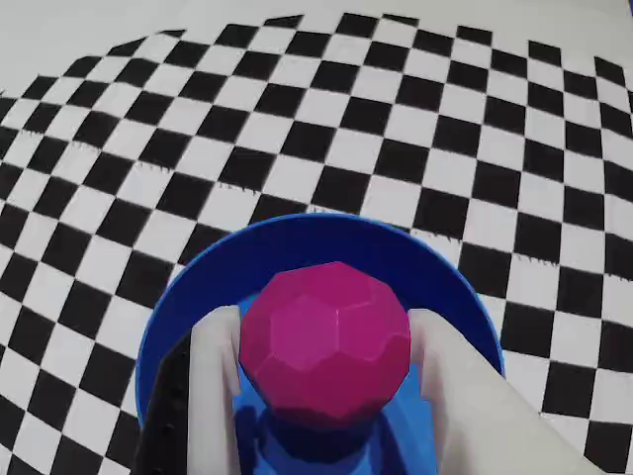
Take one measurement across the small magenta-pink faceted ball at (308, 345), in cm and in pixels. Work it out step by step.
Actual size ≈ 3.7 cm
Edge pixels: (240, 345), (409, 345)
Size in pixels = 409 − 240 = 169 px
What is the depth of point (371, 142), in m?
0.224
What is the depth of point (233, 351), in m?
0.113
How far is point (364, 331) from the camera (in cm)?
10.6
